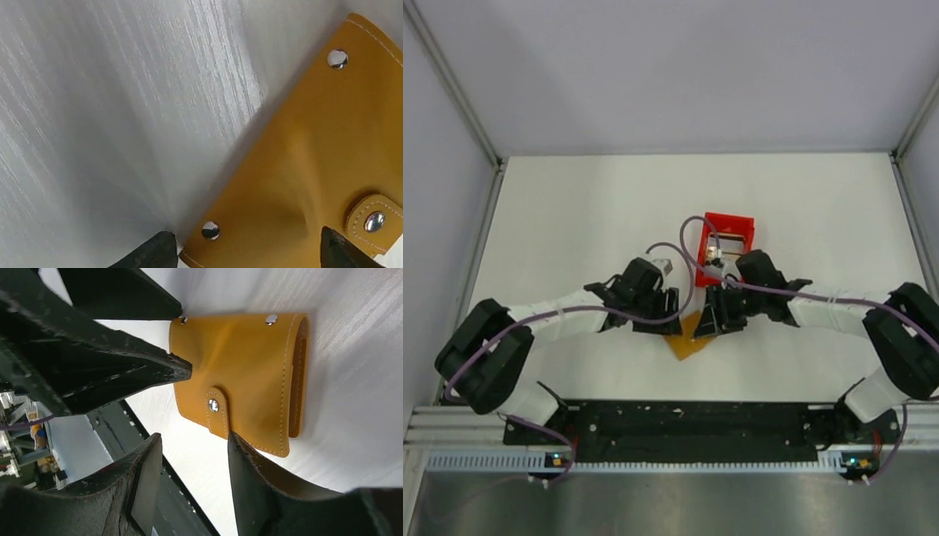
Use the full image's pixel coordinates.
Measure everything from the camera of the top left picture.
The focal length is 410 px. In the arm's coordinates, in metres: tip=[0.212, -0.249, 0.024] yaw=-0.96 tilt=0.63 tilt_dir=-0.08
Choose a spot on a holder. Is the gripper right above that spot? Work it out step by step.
Holder: pixel (323, 165)
Going straight down, the gripper lands at: (246, 240)
Error right in the picture ≈ 0.031 m
Error up in the picture ≈ 0.023 m
Picture right, in the arm's axes = (cos(yaw), sin(yaw)) = (cos(-0.96), sin(-0.96)) = (0.574, -0.819)
Picture up, in the arm's axes = (-sin(yaw), cos(yaw)) = (0.819, 0.574)
Move = error right · picture right + error up · picture up = 0.031 · (0.574, -0.819) + 0.023 · (0.819, 0.574) = (0.037, -0.012) m
Goal = tip + move = (0.212, -0.249) + (0.037, -0.012) = (0.249, -0.261) m
Length of the move = √(0.037² + (-0.012)²) = 0.039 m
Lined up (within 0.02 m)? 0.039 ≥ 0.02, so no
